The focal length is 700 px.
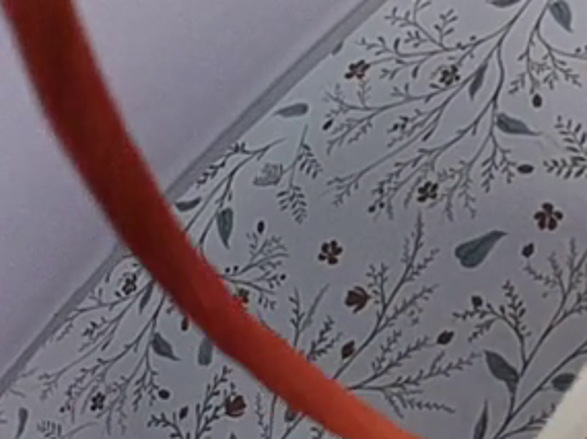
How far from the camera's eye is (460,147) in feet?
1.445

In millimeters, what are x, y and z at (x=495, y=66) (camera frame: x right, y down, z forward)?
(134, -104, 453)

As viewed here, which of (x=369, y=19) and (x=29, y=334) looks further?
(x=29, y=334)

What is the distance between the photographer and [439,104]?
463mm

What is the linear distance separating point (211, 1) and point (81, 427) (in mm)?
327

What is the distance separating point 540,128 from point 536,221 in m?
0.064

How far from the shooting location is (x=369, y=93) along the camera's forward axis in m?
0.497

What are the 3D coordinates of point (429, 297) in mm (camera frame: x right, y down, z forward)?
(80, 46, 406)

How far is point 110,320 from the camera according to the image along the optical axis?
0.533 m

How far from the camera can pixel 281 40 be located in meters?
0.540

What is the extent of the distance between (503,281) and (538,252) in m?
0.026

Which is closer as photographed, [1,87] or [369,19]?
[1,87]

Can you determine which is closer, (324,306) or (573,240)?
(573,240)

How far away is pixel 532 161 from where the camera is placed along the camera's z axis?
0.409 m

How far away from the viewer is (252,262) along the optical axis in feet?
1.590

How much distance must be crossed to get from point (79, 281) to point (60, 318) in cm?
3.5

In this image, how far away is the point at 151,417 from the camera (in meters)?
0.474
